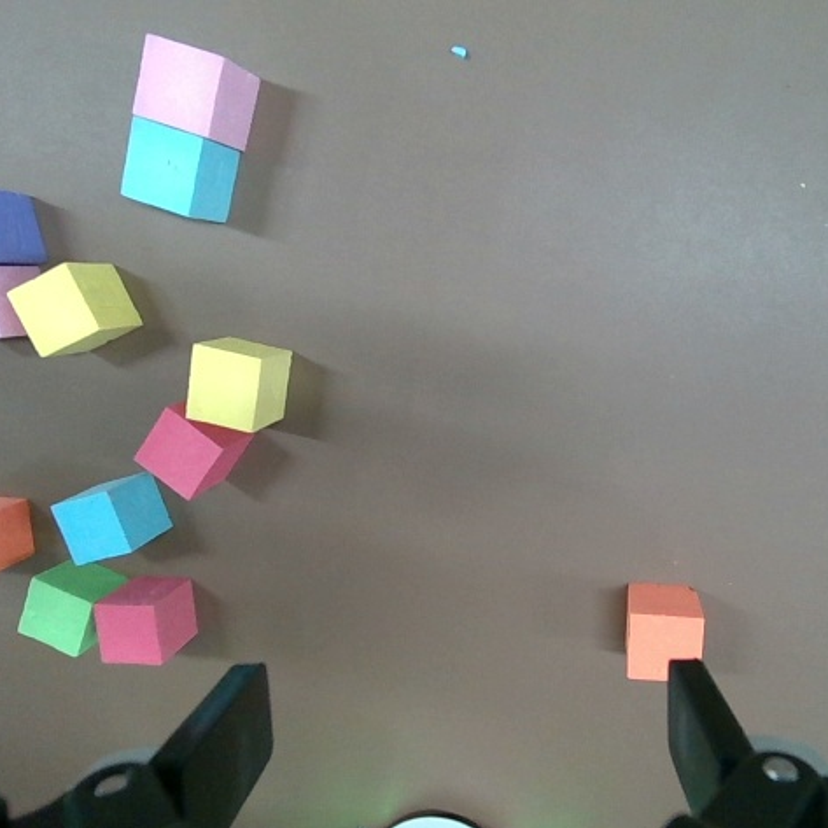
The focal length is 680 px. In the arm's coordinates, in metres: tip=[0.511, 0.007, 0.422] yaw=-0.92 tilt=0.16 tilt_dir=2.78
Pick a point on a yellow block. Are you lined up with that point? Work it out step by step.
Yellow block: pixel (237, 377)
Going straight down, the gripper lands at: (565, 393)
Offset right in the picture ~ -0.262 m
Offset up in the picture ~ 0.020 m
Picture right, in the arm's axes = (cos(yaw), sin(yaw)) = (cos(-0.92), sin(-0.92)) = (0.606, -0.796)
Picture up, in the arm's axes = (-sin(yaw), cos(yaw)) = (0.796, 0.606)
Move = offset right * picture right + offset up * picture up = -0.262 * (0.606, -0.796) + 0.020 * (0.796, 0.606) = (-0.143, 0.221) m
Target = tip + move = (0.511, 0.007) + (-0.143, 0.221) = (0.368, 0.228) m
Length of the move = sqrt((-0.143)**2 + 0.221**2) = 0.263 m
Lined up (within 0.02 m)? 0.263 >= 0.02, so no
